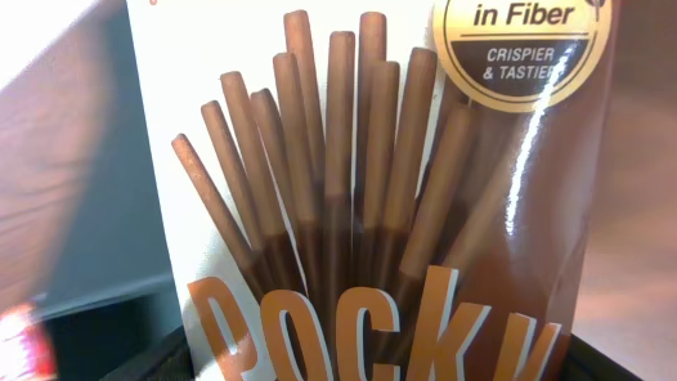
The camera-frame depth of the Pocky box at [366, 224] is 0.069 m.
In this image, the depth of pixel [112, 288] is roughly 0.230 m.
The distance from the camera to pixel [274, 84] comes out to 0.069 m.
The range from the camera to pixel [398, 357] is 0.072 m.
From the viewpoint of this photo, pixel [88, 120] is 0.380 m away.
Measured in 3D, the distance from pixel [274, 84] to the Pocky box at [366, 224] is 0.027 m.
